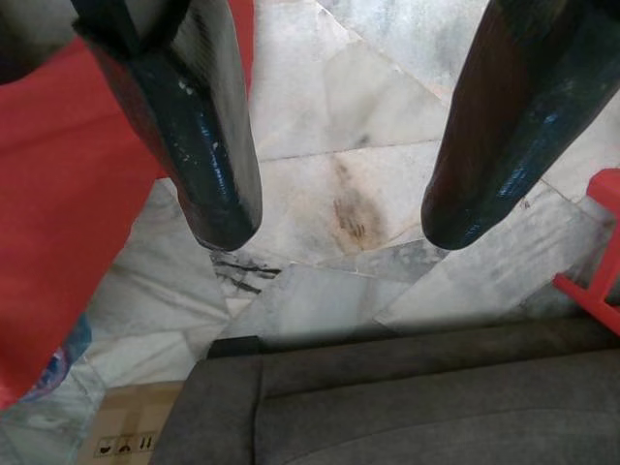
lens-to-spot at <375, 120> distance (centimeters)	74.9
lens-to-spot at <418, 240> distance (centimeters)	90.5
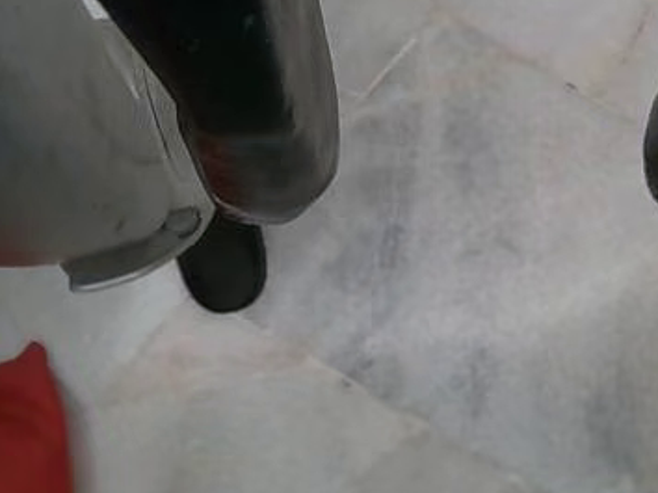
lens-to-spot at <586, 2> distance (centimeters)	60.1
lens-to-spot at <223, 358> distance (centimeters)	61.2
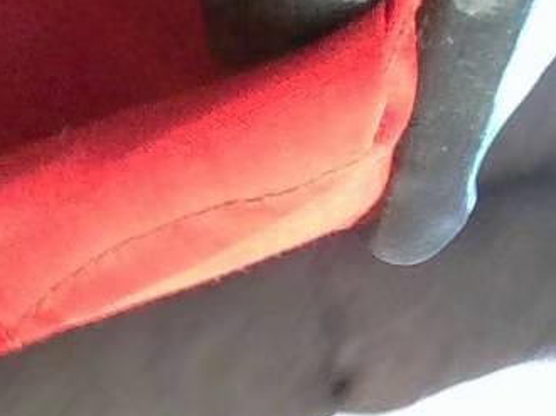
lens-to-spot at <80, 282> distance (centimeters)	6.5
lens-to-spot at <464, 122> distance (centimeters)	6.5
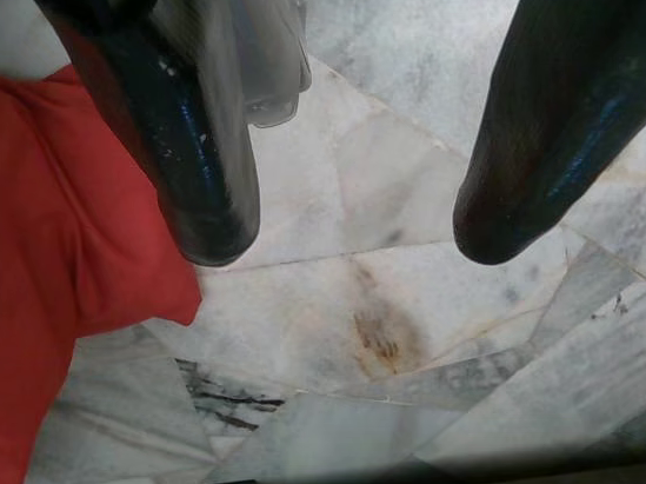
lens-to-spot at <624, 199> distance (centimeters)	65.9
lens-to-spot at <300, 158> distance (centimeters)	60.3
